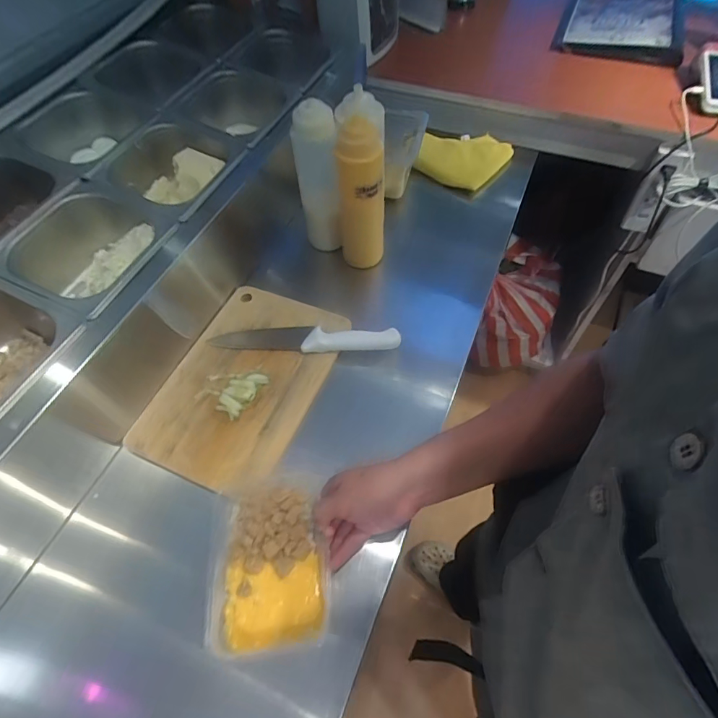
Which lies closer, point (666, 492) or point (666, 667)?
point (666, 667)

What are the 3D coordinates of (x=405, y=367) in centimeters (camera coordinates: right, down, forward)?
(19.9, 3.5, 188.2)

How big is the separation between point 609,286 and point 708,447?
1099 mm

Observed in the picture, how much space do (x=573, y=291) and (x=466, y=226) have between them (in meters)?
0.459

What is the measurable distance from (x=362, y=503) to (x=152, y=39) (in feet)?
3.038

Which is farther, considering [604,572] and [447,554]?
[447,554]

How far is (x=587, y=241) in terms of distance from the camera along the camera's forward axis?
132.2 cm

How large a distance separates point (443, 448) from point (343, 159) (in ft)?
1.325

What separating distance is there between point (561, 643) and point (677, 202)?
940 mm

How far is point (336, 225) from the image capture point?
707 mm

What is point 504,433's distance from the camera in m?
0.418

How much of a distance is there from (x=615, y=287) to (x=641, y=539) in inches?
43.41

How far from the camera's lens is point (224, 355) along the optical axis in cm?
63.1

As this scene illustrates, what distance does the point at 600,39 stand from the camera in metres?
1.047

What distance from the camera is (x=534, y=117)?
943mm

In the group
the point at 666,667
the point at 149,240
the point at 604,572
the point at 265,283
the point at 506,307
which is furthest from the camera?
the point at 506,307

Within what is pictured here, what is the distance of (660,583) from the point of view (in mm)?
183

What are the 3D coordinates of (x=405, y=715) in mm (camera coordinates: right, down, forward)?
(114, 873, 1080)

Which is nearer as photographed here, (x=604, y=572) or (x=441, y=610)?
(x=604, y=572)

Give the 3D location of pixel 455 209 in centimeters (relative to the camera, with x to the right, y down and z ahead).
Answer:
(26.3, -40.6, 120.0)

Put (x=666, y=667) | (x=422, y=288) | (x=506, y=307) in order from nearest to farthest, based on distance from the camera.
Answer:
(x=666, y=667), (x=506, y=307), (x=422, y=288)

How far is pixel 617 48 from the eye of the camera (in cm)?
106.5

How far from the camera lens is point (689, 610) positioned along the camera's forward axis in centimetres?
16.9
